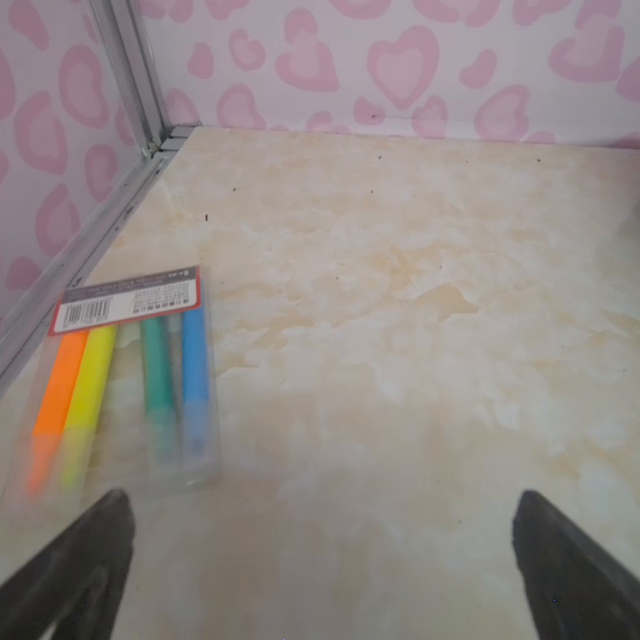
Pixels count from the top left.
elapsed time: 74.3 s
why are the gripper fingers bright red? they aren't, they're dark, almost black.
Do we move right or left to line up with the marker pack seen at column 124, row 412? Tell me briefly. The answer is left.
Sideways move to line up with the label seen at column 129, row 304, please. Tell me briefly. Best guess: 118 millimetres to the left.
how far forward along the tool axis is the marker pack seen at column 124, row 412 relative to the finger tips
Tell me briefly. The marker pack seen at column 124, row 412: 108 millimetres.
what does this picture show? it's a gripper's view of a marble-look surface with a pack of colorful markers or pens on the left and pink patterned walls around it.
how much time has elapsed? 74.3 seconds have elapsed.
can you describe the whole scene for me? a clear plastic pack of colored markers or pens lies on a cream, marble-patterned surface. behind it and to the left are panels covered in a pink heart-like pattern, with a metal frame at the corner. two dark gripper fingers poke in at the bottom of the view.
What's the remaining forward stroke to the label seen at column 129, row 304? Tell me briefly. 162 millimetres.
